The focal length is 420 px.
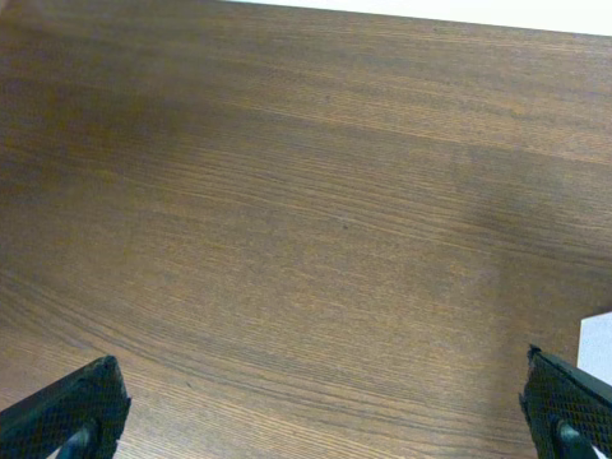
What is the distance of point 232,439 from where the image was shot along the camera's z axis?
0.343 metres

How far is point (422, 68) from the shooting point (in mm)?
428

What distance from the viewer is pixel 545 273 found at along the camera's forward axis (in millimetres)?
339

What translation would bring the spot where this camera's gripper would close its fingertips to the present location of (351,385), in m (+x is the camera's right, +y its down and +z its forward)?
(0.033, 0.095, 0.244)

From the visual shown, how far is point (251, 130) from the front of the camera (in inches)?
17.36

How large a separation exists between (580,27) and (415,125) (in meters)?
0.199

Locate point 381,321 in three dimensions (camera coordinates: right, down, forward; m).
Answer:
(0.065, 0.079, 0.352)

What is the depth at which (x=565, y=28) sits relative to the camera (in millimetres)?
409

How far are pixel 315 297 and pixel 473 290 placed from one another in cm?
13.7

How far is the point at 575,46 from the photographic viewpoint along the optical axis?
0.404m

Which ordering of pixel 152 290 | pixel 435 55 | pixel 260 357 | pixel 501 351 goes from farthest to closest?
pixel 435 55 > pixel 152 290 > pixel 260 357 > pixel 501 351

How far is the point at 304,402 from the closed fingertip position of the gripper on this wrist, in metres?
0.270

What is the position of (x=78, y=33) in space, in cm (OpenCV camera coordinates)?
(-28.8, -24.9, 53.8)

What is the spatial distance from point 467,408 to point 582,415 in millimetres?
279

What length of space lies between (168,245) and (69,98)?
241 millimetres

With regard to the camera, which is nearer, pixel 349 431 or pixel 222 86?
pixel 349 431

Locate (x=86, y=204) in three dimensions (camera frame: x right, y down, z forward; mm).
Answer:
(-231, -26, 447)

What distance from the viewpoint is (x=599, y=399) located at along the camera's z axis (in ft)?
0.222

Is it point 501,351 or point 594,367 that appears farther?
point 501,351

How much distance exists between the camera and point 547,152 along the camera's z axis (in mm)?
374

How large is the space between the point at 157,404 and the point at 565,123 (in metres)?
0.454

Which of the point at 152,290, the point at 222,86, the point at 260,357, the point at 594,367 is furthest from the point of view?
the point at 222,86

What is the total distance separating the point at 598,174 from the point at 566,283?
0.109m

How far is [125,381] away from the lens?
376mm

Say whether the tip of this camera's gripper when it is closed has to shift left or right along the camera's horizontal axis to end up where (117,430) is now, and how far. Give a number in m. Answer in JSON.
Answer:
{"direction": "left", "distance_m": 0.046}

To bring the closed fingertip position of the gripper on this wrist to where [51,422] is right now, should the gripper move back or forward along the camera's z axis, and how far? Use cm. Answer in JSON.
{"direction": "back", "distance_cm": 2.2}
